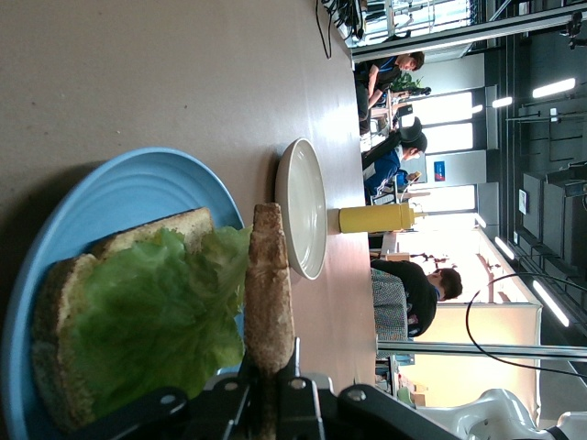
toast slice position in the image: (54, 302)
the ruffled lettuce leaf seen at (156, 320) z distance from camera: 182 mm
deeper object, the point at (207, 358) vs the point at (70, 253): the point at (207, 358)
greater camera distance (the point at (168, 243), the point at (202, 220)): the point at (202, 220)
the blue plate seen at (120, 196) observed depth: 202 mm
